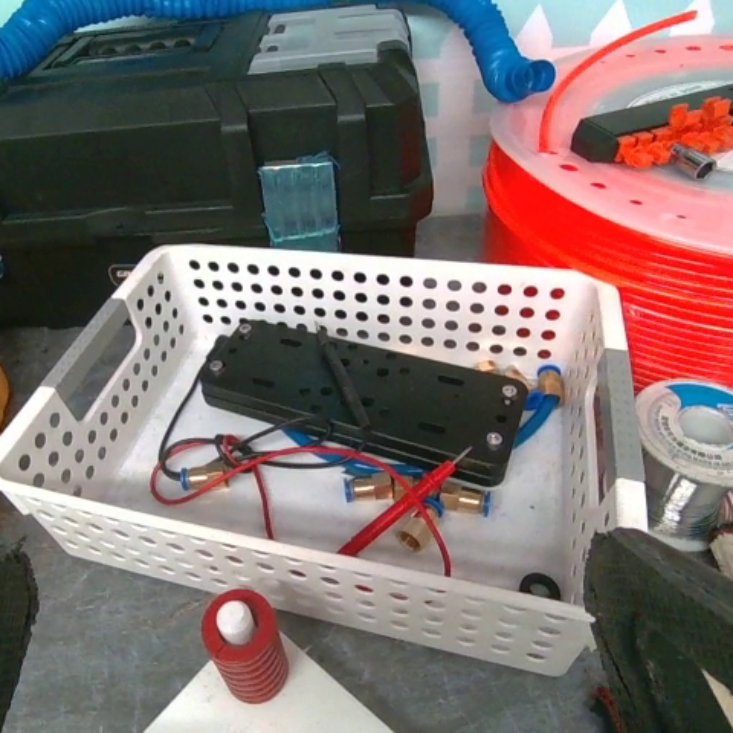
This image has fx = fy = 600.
camera to the smaller red spring distance pls
Answer in a sentence.
The estimated depth of the smaller red spring from the camera is 9.0 in.
Wider than 2.5 in? I mean the smaller red spring. Answer yes or no.
No
